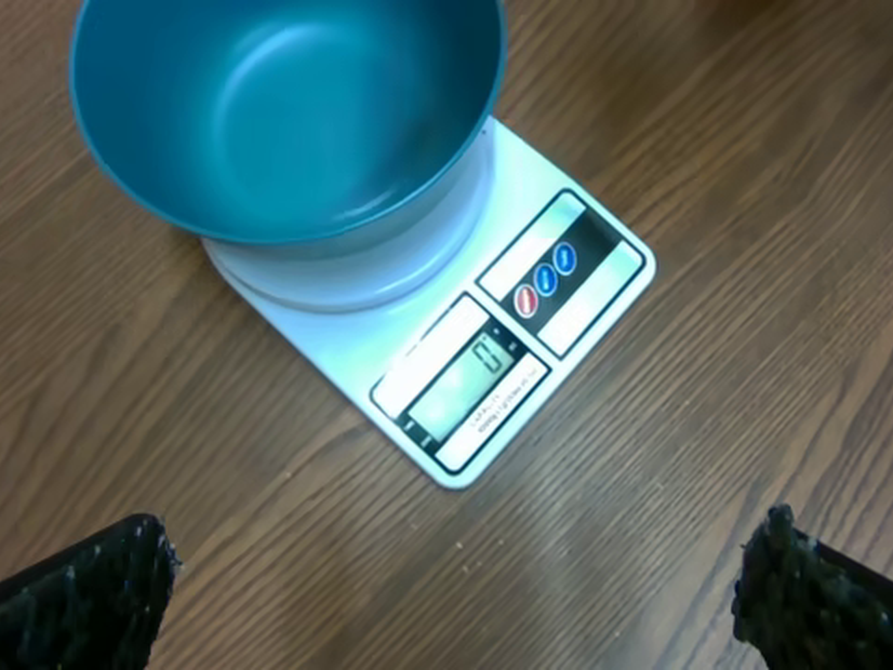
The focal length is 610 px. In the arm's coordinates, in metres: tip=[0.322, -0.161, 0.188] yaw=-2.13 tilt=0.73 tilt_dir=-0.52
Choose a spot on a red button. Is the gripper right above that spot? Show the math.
Red button: at (527, 296)
Spot straight below the gripper: (476, 520)
Offset right in the picture ≈ 0.023 m
Offset up in the picture ≈ 0.103 m
Picture right, in the arm's axes = (cos(yaw), sin(yaw)) = (cos(-2.13), sin(-2.13)) = (-0.531, -0.848)
Picture up, in the arm's axes = (-sin(yaw), cos(yaw)) = (0.848, -0.531)
Move = offset right * picture right + offset up * picture up = 0.023 * (-0.531, -0.848) + 0.103 * (0.848, -0.531) = (0.075, -0.074) m
Goal = tip + move = (0.322, -0.161) + (0.075, -0.074) = (0.397, -0.235) m
Distance to move = sqrt(0.075^2 + (-0.074)^2) = 0.105 m
Lined up (within 0.02 m)? 0.105 >= 0.02, so no
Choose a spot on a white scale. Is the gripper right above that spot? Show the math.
White scale: at (449, 322)
Spot straight below the gripper: (476, 520)
Offset right in the picture ≈ -0.014 m
Offset up in the picture ≈ 0.089 m
Picture right, in the arm's axes = (cos(yaw), sin(yaw)) = (cos(-2.13), sin(-2.13)) = (-0.531, -0.848)
Picture up, in the arm's axes = (-sin(yaw), cos(yaw)) = (0.848, -0.531)
Move = offset right * picture right + offset up * picture up = -0.014 * (-0.531, -0.848) + 0.089 * (0.848, -0.531) = (0.083, -0.035) m
Goal = tip + move = (0.322, -0.161) + (0.083, -0.035) = (0.405, -0.196) m
Distance to move = sqrt(0.083^2 + (-0.035)^2) = 0.090 m
Lined up (within 0.02 m)? 0.090 >= 0.02, so no
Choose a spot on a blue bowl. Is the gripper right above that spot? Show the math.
Blue bowl: at (279, 112)
Spot straight below the gripper: (476, 520)
Offset right in the picture ≈ -0.095 m
Offset up in the picture ≈ 0.185 m
Picture right, in the arm's axes = (cos(yaw), sin(yaw)) = (cos(-2.13), sin(-2.13)) = (-0.531, -0.848)
Picture up, in the arm's axes = (-sin(yaw), cos(yaw)) = (0.848, -0.531)
Move = offset right * picture right + offset up * picture up = -0.095 * (-0.531, -0.848) + 0.185 * (0.848, -0.531) = (0.207, -0.018) m
Goal = tip + move = (0.322, -0.161) + (0.207, -0.018) = (0.529, -0.179) m
Distance to move = sqrt(0.207^2 + (-0.018)^2) = 0.208 m
Lined up (within 0.02 m)? 0.208 >= 0.02, so no
